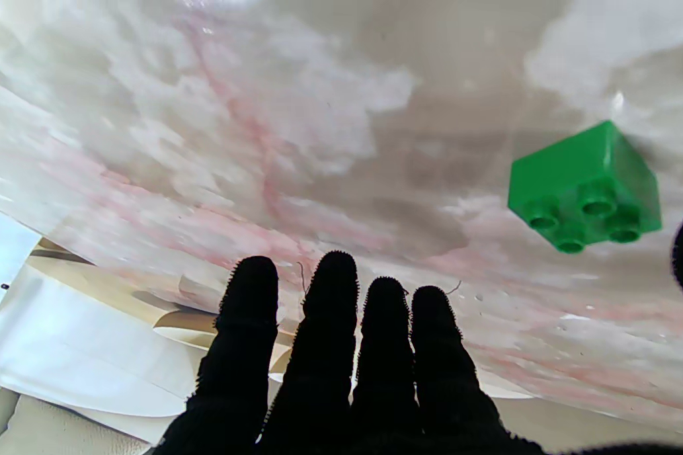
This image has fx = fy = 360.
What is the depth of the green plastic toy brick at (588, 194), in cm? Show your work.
Actual span ≈ 3.8 cm
Edges: (526, 222), (648, 168)
Apparent span = sqrt((648 - 526)^2 + (222 - 168)^2) = 133 px
Distance = focal length * actual span / apparent span = 360 * 3.8 / 133 = 10.3 cm
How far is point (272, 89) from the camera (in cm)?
12.8
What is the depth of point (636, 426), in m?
0.432
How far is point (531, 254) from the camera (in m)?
0.177
